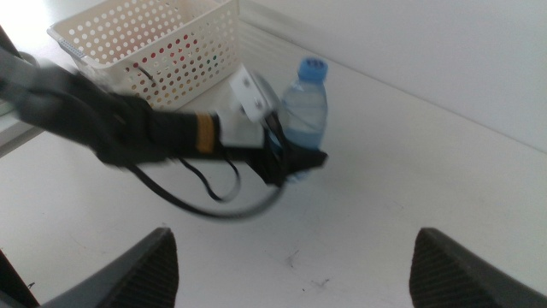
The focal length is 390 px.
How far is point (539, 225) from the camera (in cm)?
49.4
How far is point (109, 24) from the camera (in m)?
0.668
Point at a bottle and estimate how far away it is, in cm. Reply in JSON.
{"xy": [304, 97], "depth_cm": 42.2}
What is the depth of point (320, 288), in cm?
45.8
